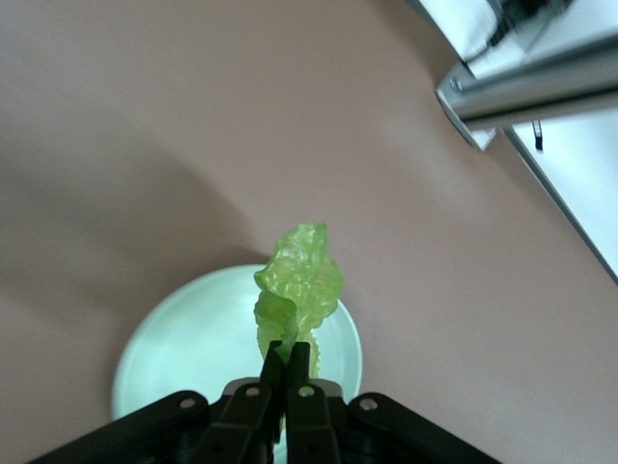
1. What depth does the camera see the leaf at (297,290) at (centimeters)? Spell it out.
seventeen centimetres
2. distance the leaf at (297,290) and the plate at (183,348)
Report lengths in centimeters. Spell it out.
sixteen centimetres
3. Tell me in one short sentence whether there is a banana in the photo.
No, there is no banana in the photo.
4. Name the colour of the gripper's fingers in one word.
Black
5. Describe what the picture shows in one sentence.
A black robot gripper is at a piece of green lettuce above a pale round plate on a pinkish-beige surface, with a metal bar and white panels in the upper right corner.
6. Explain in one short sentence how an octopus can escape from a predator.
An octopus can squirt a cloud of ink to confuse a predator while it swims away.
